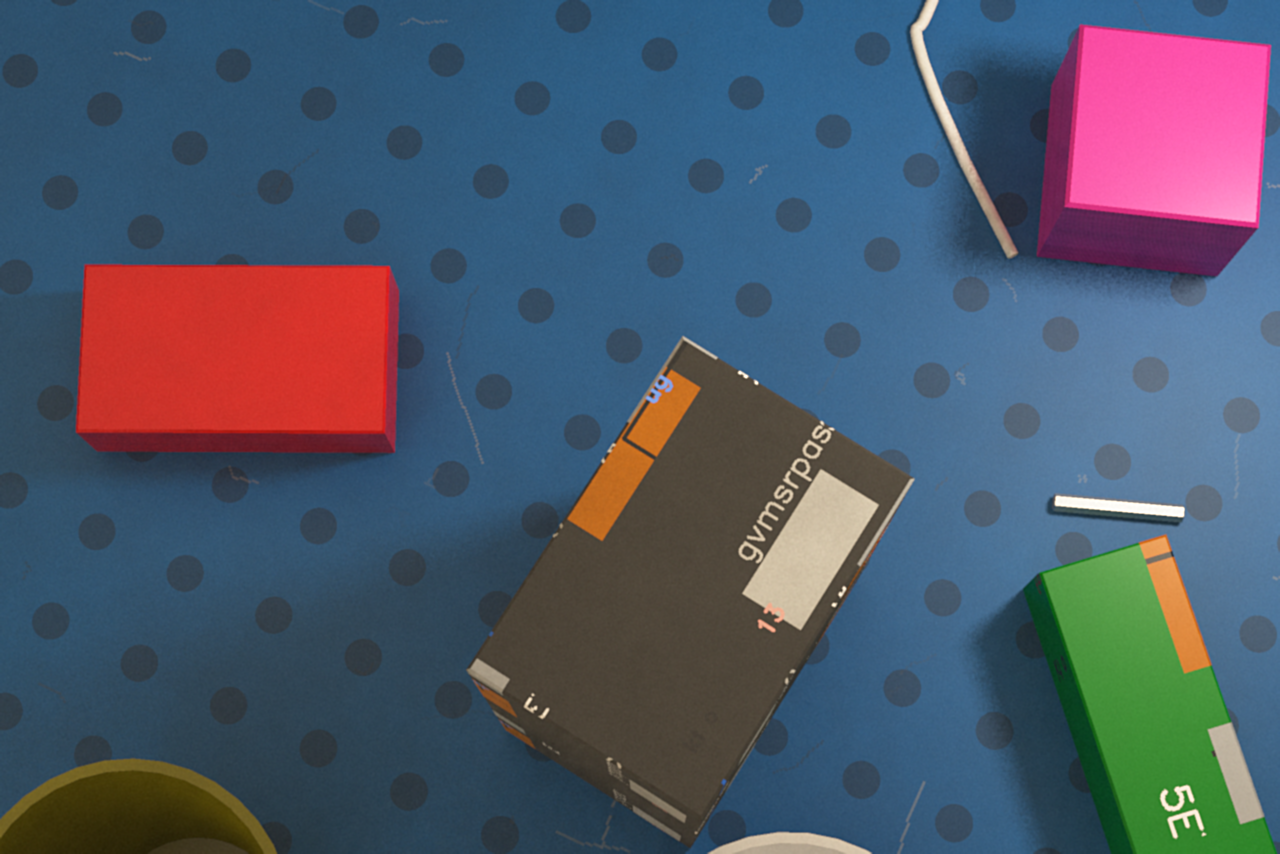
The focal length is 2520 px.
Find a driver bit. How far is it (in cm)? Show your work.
Location: (1118, 507)
Edge pixels: (1053, 502), (1184, 513)
Apparent size = √((1184 - 1053)² + (513 - 502)²) = 131 px
Actual size ≈ 4.0 cm
Depth = focal length · actual size / apparent size = 2520 · 4.0 / 131 = 76.9 cm
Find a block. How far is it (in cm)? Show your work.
Location: (1154, 150)
Edge pixels: (1143, 267), (1167, 34)
Apparent size = √((1167 - 1143)² + (267 - 34)²) = 234 px
Actual size ≈ 7.5 cm
Depth = focal length · actual size / apparent size = 2520 · 7.5 / 234 = 80.8 cm
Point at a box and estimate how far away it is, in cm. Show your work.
Location: (238, 358)
Edge pixels: (80, 357), (396, 359)
Apparent size = √((396 - 80)² + (359 - 357)²) = 316 px
Actual size ≈ 9.4 cm
Depth = focal length · actual size / apparent size = 2520 · 9.4 / 316 = 75.0 cm
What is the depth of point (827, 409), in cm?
78.1
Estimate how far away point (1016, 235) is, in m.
0.792
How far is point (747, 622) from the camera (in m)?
0.597
